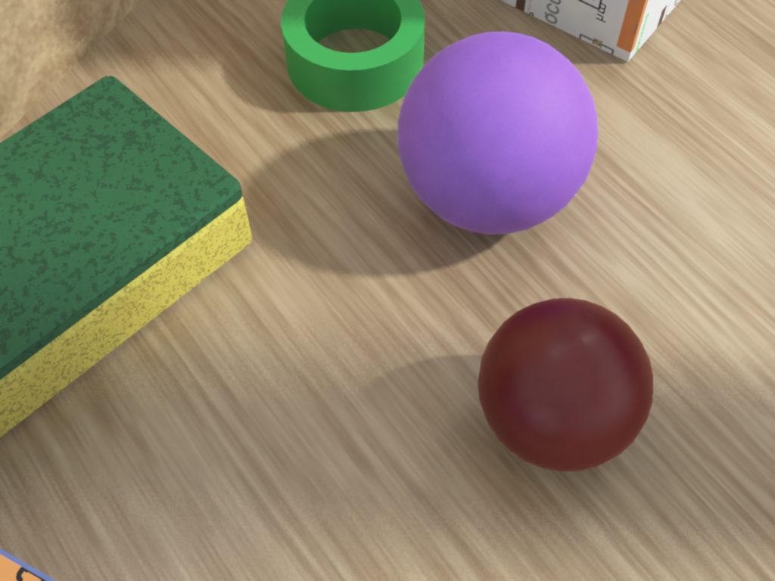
The distance between the camera and the ball seen at (497, 132) comes out to 23.6 centimeters.
Depth-wise, point (209, 86) exceeds point (111, 144) by 5.0 centimeters.
Point (522, 177) sits 24.0 centimeters from the camera.
Point (565, 425) appears at a camera distance of 21.0 centimeters.
The estimated distance from point (565, 425) to the ball seen at (497, 132) is 7.7 centimeters.
The distance between the camera and point (54, 231) comes out to 24.7 centimeters.
Measured from the camera, point (449, 169) is 24.3 centimeters away.
